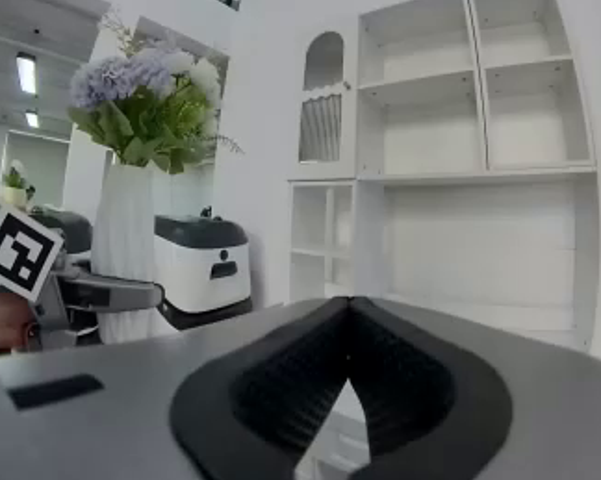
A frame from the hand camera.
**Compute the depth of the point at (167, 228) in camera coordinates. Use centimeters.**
128.7 cm from the camera.

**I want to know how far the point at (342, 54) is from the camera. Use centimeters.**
It's 83.8 cm away.

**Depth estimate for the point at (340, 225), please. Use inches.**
About 48.9 in from the camera.

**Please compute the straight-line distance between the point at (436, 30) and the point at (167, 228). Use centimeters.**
About 144.0 cm.

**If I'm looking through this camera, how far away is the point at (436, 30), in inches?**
The point at (436, 30) sits about 31.2 in away.

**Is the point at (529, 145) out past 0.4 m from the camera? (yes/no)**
Yes.

